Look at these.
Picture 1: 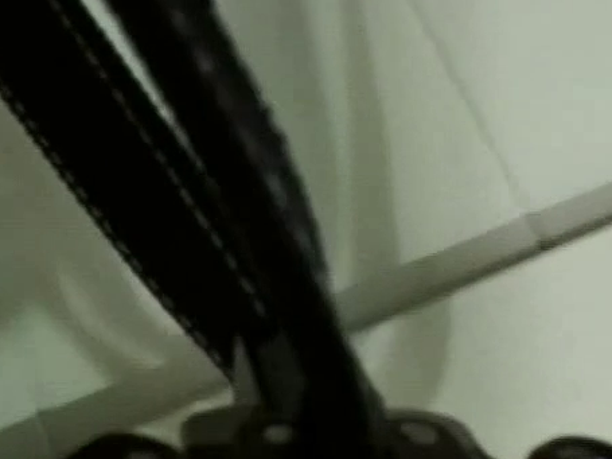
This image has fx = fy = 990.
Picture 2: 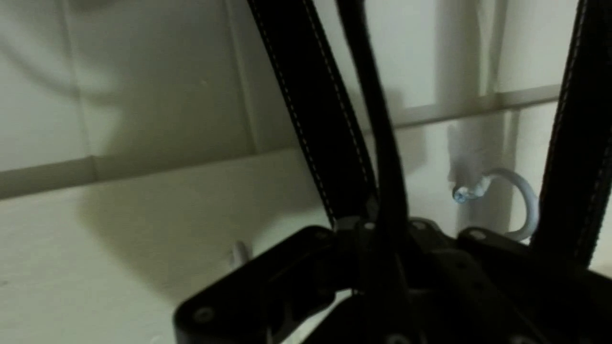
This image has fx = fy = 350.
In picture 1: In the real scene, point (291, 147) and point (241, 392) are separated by 18cm, point to point.
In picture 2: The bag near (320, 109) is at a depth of 17cm.
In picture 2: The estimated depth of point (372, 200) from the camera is 15cm.
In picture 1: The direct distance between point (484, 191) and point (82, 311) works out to 14cm.
